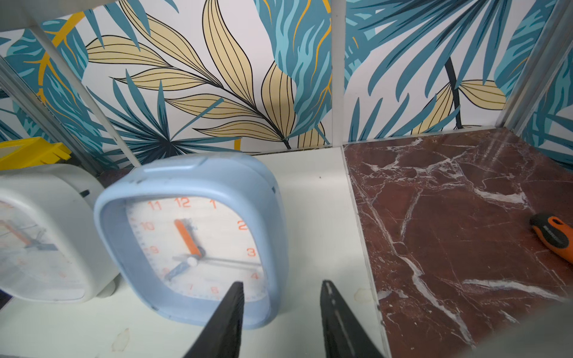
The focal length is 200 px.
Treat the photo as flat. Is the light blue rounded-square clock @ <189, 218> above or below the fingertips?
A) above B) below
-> A
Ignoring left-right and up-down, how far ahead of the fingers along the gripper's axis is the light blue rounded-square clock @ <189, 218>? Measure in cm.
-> 1.7 centimeters.
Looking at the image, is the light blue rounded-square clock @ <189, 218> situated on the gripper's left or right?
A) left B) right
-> A
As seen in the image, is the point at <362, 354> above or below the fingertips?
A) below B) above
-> A
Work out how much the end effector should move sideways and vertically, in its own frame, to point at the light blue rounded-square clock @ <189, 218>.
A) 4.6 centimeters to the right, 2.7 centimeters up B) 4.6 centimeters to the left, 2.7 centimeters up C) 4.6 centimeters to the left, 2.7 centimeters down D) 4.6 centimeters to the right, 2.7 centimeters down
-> B
